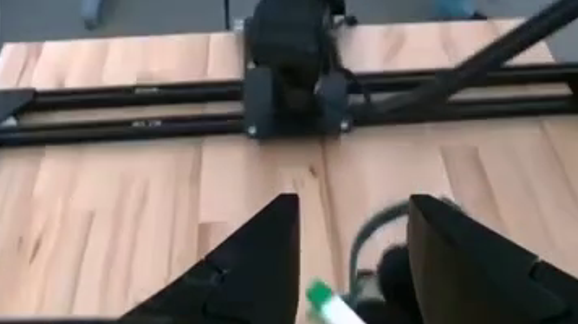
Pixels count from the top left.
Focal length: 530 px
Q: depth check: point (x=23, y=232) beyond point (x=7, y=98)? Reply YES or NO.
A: NO.
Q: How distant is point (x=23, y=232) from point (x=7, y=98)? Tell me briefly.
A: Somewhere around 18.6 cm.
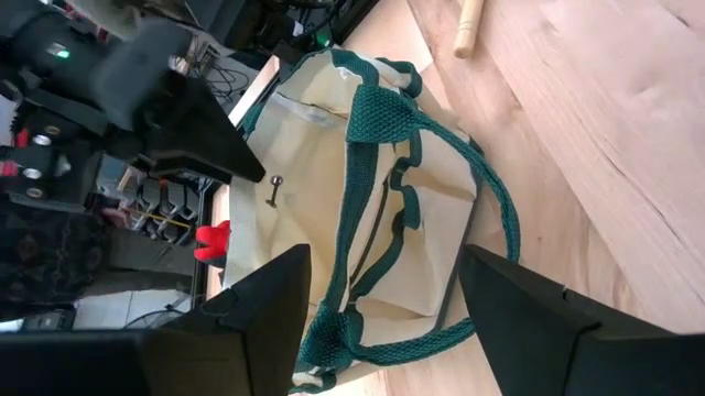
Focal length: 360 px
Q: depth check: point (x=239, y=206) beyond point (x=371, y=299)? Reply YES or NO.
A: YES.
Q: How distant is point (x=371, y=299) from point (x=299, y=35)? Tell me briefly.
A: Somewhere around 43.5 cm.
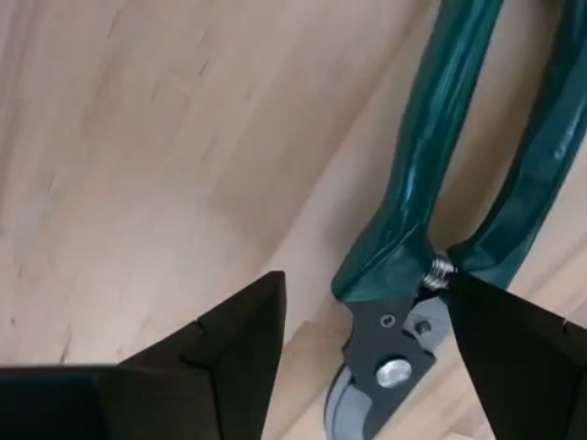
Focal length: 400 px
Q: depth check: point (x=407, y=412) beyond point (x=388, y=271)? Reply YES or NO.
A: YES.
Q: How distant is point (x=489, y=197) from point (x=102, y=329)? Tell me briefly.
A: Somewhere around 12.1 cm.
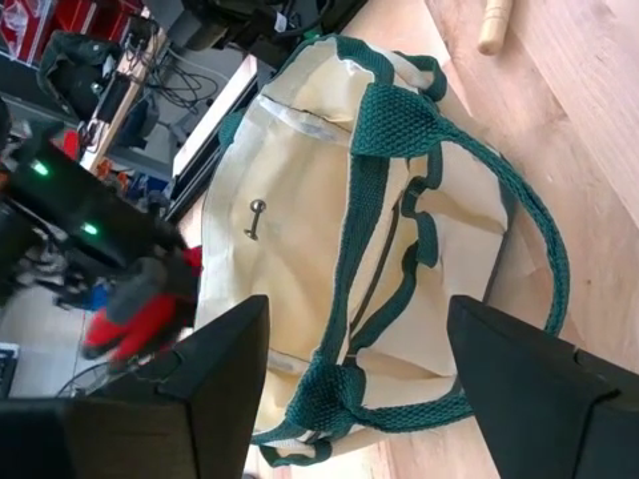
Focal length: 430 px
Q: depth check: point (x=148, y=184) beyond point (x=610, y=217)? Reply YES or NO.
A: YES.
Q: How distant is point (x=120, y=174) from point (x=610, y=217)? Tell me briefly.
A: Somewhere around 340.6 cm.
